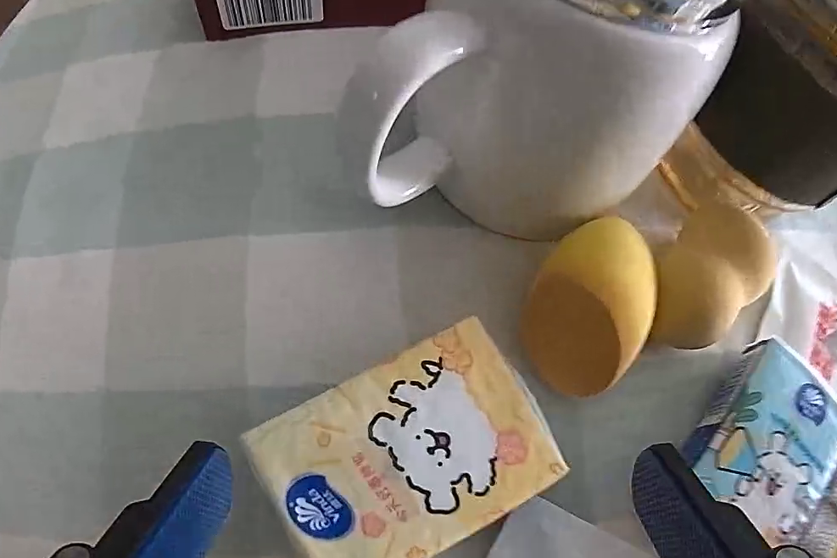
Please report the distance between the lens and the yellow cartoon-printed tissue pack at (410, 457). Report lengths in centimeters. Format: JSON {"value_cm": 12.8}
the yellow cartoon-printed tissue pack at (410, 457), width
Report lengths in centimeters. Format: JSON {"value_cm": 5.0}
